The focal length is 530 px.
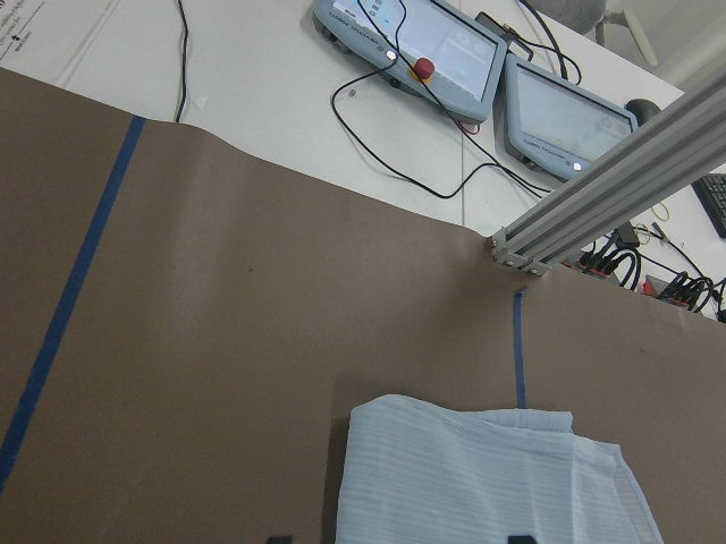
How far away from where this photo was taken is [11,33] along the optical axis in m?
0.55

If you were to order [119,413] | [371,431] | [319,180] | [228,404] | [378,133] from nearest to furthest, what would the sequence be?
1. [119,413]
2. [228,404]
3. [371,431]
4. [319,180]
5. [378,133]

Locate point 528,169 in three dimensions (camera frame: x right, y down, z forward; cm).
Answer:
(26.1, -16.8, 83.7)

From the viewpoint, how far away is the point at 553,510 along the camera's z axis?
0.47 metres

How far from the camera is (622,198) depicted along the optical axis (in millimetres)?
458

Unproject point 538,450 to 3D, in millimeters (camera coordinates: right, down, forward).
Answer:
(160, 161, 483)

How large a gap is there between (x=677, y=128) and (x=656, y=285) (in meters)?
0.52

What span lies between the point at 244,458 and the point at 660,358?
0.50 metres

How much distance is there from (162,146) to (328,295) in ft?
0.62

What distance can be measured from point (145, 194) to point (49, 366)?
0.15 metres

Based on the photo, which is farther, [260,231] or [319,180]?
[319,180]

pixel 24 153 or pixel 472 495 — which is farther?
pixel 472 495

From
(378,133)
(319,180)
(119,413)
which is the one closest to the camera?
(119,413)

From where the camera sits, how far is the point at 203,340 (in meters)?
0.40

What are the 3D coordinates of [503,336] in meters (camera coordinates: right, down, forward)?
(0.140, 0.061, 0.531)

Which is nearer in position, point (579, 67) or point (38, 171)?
point (38, 171)

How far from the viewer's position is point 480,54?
858 mm

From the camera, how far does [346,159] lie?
682 millimetres

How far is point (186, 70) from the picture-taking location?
2.066 feet

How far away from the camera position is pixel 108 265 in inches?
15.40

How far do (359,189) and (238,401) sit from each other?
0.35 metres

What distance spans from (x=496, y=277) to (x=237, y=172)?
28.4 cm

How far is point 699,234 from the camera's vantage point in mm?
986
